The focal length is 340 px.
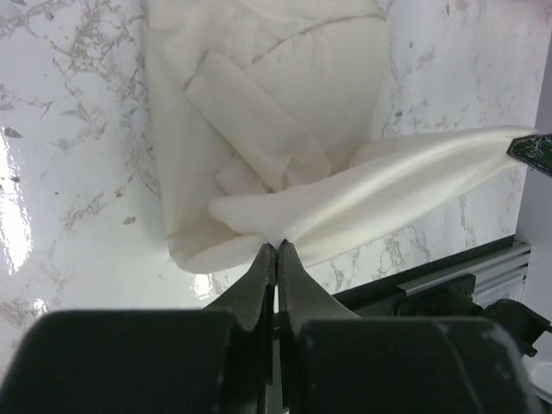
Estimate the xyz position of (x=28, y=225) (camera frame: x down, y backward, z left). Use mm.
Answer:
(13, -260, 196)

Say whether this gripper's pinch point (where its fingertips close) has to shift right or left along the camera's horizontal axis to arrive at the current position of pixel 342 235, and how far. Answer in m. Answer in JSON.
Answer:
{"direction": "right", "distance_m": 0.036}

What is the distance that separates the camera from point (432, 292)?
21.57 inches

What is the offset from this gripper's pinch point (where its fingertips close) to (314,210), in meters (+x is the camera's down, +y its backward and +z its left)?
(-0.017, -0.020, -0.018)

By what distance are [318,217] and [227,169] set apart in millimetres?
180

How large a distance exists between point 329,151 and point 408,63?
16.0 cm

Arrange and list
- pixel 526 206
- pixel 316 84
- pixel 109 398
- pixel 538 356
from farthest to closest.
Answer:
pixel 526 206 > pixel 538 356 > pixel 316 84 > pixel 109 398

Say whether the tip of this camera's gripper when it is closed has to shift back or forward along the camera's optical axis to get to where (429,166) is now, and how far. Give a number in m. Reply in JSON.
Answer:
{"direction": "forward", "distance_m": 0.076}

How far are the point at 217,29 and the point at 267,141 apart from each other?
109 mm

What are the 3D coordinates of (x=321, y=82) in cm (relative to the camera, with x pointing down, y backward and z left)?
(-13.5, -36.0, -4.3)

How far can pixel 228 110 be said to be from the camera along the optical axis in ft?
1.042

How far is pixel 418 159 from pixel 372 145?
0.184 metres

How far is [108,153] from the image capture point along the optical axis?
276 mm

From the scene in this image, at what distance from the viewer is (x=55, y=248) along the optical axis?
0.273 metres

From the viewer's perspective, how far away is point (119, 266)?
30.1 centimetres

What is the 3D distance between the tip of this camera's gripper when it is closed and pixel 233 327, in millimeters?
108

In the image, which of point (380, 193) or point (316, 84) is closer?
point (380, 193)

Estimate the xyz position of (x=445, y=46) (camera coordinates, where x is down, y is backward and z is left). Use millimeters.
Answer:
(-216, -444, -219)

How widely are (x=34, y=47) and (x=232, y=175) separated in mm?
179

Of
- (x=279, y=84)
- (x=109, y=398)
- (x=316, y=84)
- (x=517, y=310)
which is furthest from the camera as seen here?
(x=517, y=310)

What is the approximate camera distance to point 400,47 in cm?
40.6

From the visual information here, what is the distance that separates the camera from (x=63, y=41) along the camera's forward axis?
0.245 meters

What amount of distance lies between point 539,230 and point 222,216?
696 millimetres

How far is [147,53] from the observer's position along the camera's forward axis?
0.274 metres

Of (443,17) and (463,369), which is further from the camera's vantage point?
(443,17)

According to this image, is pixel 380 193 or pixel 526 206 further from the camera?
pixel 526 206

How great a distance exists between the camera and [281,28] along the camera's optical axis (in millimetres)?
326
